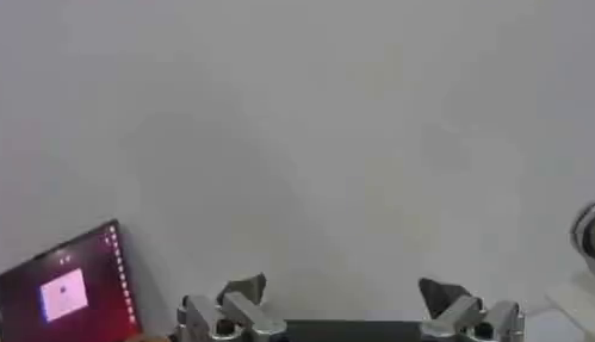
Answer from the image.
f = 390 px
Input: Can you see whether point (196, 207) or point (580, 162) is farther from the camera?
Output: point (196, 207)
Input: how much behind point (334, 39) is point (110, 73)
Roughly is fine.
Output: about 13 cm
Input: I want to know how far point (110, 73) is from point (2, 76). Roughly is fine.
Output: about 25 cm
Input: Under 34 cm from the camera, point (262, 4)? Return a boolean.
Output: false
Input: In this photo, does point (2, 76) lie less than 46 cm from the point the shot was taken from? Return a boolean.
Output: false
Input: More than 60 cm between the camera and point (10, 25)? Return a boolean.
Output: true
